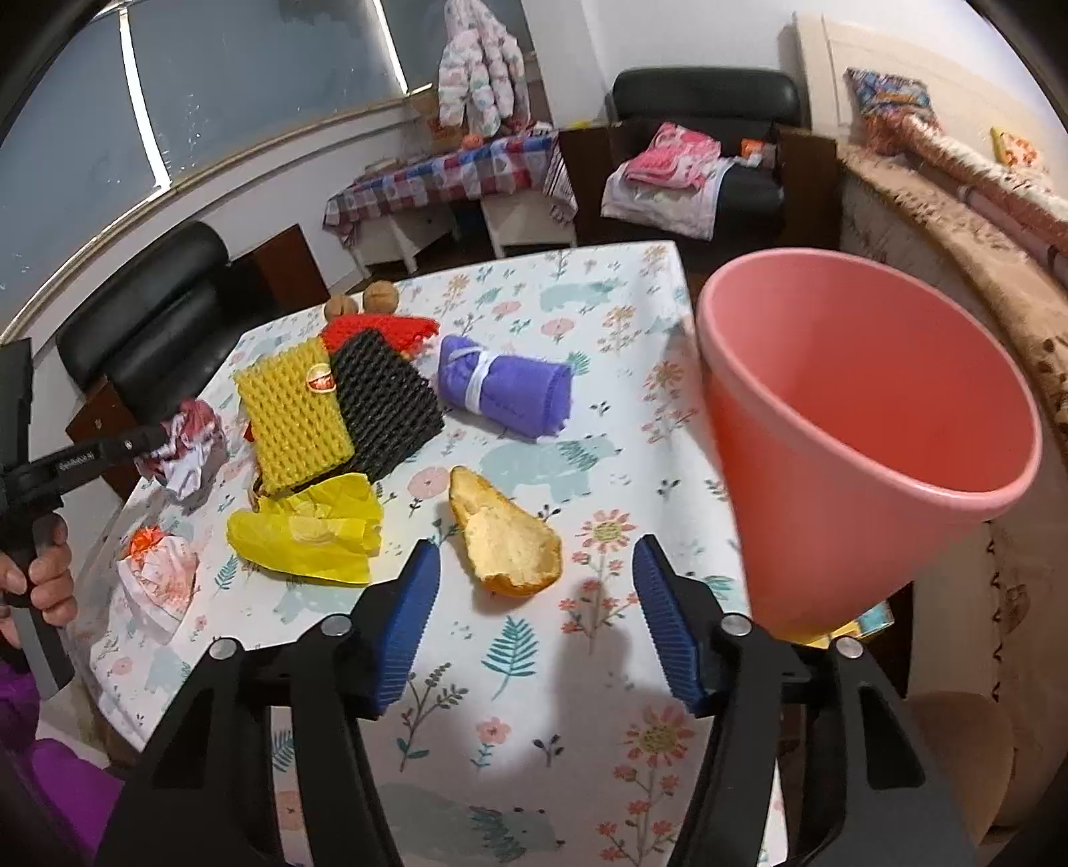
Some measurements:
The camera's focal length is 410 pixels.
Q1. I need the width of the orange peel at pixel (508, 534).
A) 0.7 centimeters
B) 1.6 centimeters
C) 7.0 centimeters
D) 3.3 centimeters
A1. D

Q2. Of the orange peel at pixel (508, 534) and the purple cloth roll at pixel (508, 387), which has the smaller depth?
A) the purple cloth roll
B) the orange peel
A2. B

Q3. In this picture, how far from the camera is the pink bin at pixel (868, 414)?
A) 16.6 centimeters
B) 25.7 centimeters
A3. B

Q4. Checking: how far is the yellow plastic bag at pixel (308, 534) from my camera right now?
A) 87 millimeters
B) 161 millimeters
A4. B

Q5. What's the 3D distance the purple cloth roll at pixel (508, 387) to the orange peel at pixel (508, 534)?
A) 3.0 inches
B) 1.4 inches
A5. A

